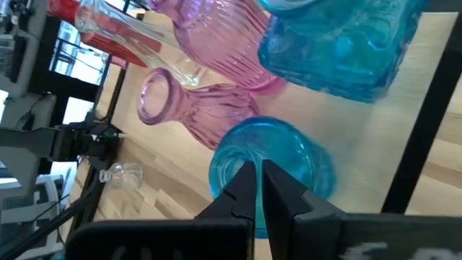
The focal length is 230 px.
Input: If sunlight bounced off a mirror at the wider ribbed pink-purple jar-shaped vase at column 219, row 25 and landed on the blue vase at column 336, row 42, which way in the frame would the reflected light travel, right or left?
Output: right
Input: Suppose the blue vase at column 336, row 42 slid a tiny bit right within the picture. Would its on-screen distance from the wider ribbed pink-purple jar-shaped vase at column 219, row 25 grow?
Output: yes
